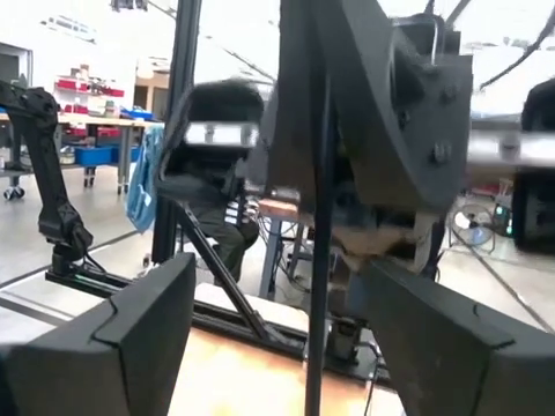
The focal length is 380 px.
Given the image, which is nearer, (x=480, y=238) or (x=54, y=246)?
(x=54, y=246)

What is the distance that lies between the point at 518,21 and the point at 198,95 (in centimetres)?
463.7

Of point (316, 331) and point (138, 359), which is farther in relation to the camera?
point (316, 331)

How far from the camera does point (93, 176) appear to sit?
485.1 centimetres

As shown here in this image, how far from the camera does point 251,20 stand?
3.955 metres

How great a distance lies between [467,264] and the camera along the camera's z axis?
171.38 inches

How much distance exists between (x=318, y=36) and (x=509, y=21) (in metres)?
4.644

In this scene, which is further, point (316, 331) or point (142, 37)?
point (142, 37)

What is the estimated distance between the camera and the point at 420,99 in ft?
0.434

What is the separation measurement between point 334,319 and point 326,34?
2.005 feet

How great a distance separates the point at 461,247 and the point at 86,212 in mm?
4554

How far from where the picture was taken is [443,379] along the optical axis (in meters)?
0.074

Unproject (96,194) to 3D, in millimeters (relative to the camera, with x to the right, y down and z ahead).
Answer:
(-2382, -176, 4753)

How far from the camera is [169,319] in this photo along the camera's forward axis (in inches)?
3.11

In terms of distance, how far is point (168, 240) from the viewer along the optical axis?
0.699 m

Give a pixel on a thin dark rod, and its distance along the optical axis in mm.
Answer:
(320,231), 123 mm

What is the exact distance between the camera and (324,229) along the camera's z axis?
123 mm

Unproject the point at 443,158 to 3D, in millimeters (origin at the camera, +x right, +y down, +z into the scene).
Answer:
(52, -16, 123)
